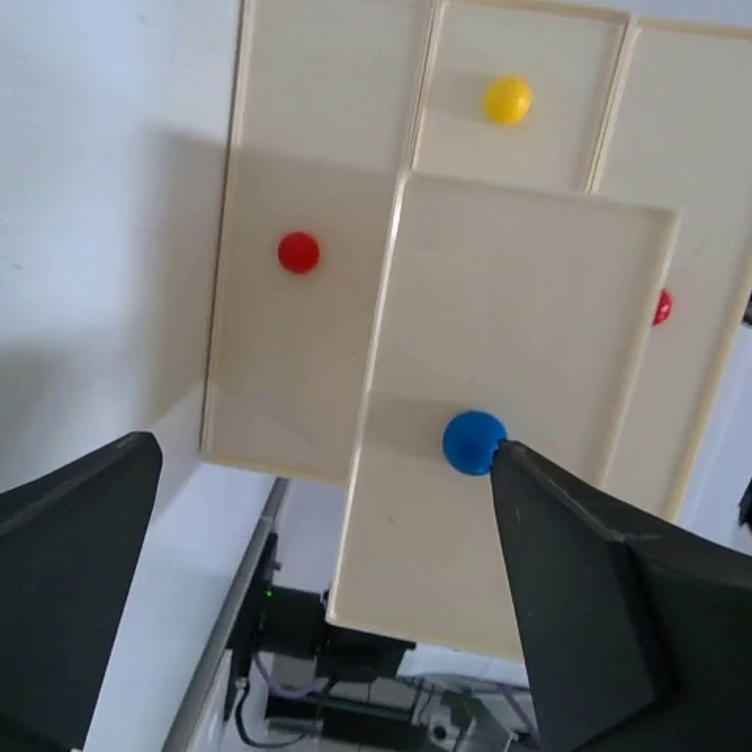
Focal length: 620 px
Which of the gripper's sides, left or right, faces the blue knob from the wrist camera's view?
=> Right.
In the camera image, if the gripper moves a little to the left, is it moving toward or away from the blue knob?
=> Away from.
